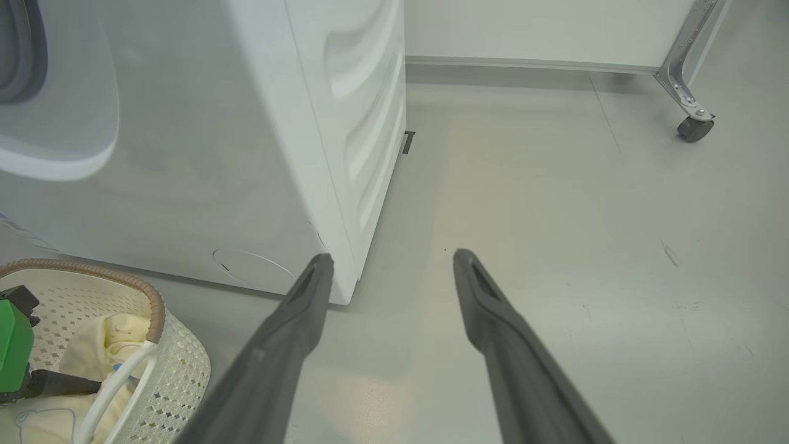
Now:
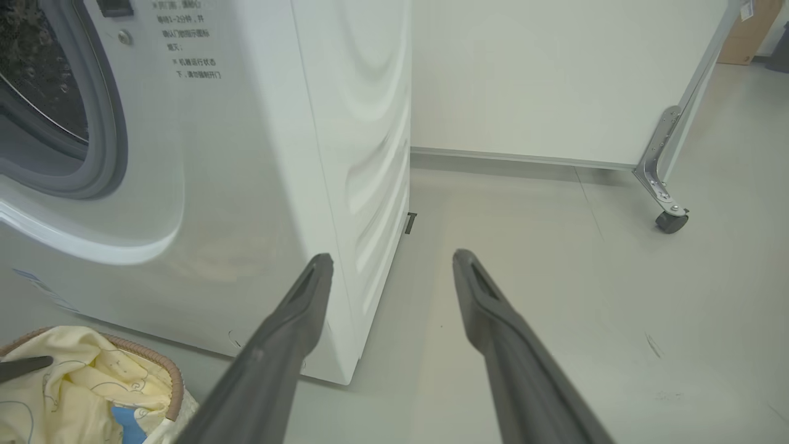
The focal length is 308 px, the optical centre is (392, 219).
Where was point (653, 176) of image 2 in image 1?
[678, 80]
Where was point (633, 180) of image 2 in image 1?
[654, 86]
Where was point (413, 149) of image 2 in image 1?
[408, 60]
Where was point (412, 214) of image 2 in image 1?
[409, 133]
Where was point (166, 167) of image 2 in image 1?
[76, 31]
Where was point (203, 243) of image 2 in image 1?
[146, 137]
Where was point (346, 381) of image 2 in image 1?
[346, 301]
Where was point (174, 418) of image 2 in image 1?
[156, 340]
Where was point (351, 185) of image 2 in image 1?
[328, 62]
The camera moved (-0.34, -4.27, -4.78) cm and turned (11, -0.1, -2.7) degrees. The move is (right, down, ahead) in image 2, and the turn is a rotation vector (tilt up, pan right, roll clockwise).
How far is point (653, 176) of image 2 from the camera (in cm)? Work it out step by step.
Match in image 1: (678, 80)
Lens distortion: too large to triangulate
Estimated depth ≈ 72.5 cm
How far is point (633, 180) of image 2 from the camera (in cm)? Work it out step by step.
Match in image 1: (654, 86)
Lens distortion: too large to triangulate
Estimated depth ≈ 81.5 cm
